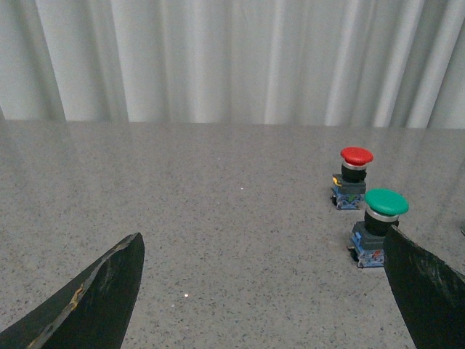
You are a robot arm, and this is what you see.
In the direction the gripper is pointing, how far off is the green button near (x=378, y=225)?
135 millimeters

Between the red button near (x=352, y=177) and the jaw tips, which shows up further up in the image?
The red button near (x=352, y=177)

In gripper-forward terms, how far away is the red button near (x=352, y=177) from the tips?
234 millimeters

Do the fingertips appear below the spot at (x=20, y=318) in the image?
No

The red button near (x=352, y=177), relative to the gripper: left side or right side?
Right

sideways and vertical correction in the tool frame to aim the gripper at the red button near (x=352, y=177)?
Right by 140 millimeters / down by 108 millimeters

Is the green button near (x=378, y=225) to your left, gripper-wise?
No

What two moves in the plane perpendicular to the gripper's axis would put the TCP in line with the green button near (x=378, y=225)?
Right by 128 millimeters / down by 103 millimeters

